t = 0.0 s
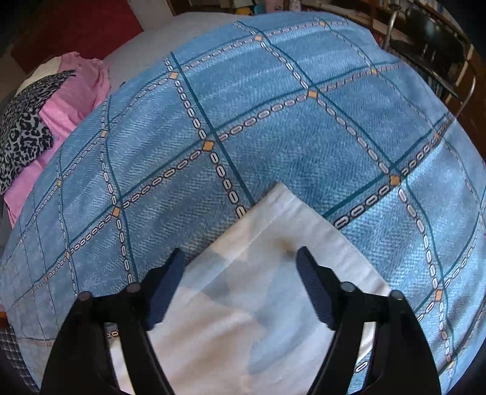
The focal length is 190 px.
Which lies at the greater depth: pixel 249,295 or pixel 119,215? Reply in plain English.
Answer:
Pixel 119,215 is more distant.
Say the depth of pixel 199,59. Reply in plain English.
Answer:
Roughly 7.7 inches.
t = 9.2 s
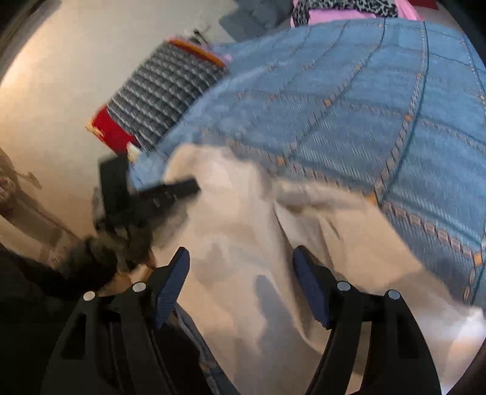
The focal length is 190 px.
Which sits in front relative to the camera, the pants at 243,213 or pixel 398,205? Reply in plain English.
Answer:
It looks like pixel 398,205 is nearer.
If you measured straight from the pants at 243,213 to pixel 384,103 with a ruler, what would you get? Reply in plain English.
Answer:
Best guess: 9.7 inches.
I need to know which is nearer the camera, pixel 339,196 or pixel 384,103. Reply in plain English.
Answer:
Pixel 339,196, I think.
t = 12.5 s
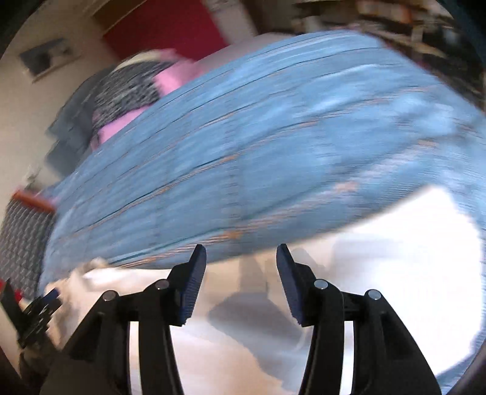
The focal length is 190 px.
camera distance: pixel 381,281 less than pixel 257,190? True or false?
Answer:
True.
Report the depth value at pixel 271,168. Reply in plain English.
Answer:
I'd say 8.8 inches.
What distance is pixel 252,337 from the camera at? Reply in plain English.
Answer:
Somewhere near 4.8 inches.
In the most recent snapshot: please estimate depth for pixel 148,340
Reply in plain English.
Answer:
Somewhere near 1.8 inches.
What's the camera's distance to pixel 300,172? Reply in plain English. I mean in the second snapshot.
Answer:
Pixel 300,172 sits about 8.5 inches away.
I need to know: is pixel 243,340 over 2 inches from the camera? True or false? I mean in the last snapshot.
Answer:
True.
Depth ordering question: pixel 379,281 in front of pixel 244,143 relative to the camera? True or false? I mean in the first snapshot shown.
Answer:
True.
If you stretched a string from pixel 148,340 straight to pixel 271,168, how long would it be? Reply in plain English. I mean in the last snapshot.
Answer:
It comes to 8.3 inches.
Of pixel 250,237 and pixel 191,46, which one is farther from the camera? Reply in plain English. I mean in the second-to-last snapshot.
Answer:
Pixel 191,46 is more distant.
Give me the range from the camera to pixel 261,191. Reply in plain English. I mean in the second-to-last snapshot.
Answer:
Maybe 7.3 inches.
